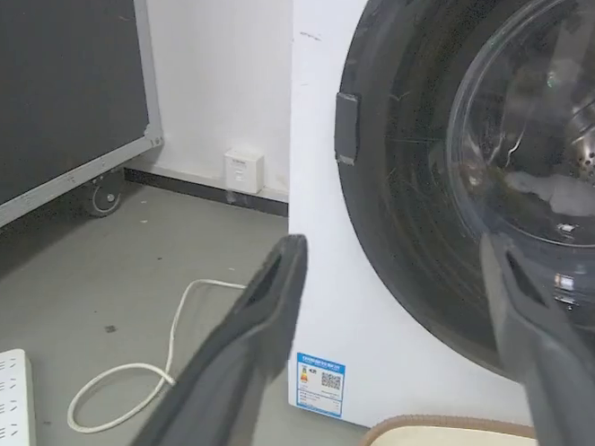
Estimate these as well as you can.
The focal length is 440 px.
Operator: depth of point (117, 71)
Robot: About 106.5cm
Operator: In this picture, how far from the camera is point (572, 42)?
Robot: About 32.1cm
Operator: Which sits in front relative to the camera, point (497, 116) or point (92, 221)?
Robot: Point (497, 116)
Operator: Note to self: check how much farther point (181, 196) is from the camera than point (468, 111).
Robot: About 94.0cm
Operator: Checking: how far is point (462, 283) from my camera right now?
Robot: About 40.9cm
